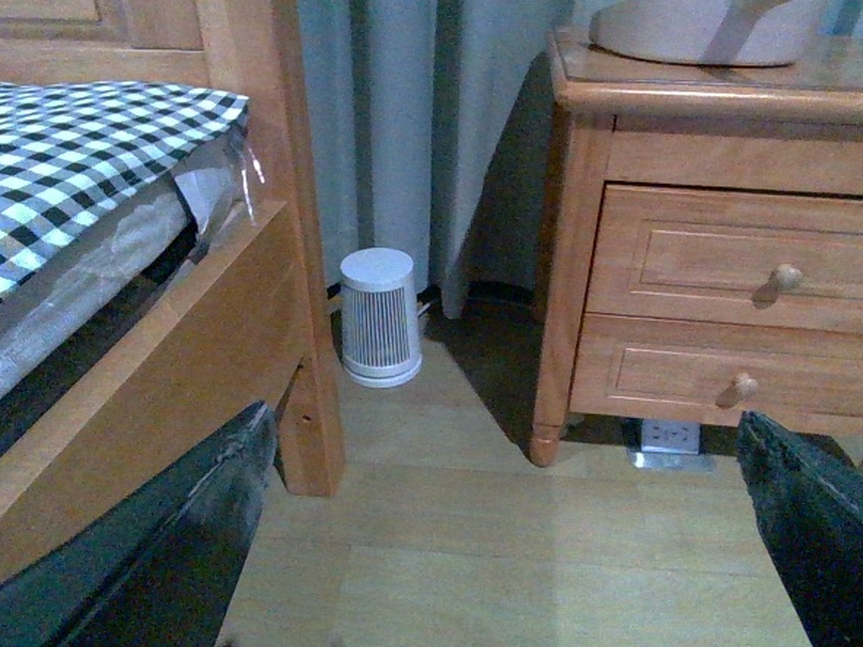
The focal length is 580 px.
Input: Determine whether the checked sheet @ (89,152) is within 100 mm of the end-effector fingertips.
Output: no
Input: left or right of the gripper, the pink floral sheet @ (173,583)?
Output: I can't see the pink floral sheet here.
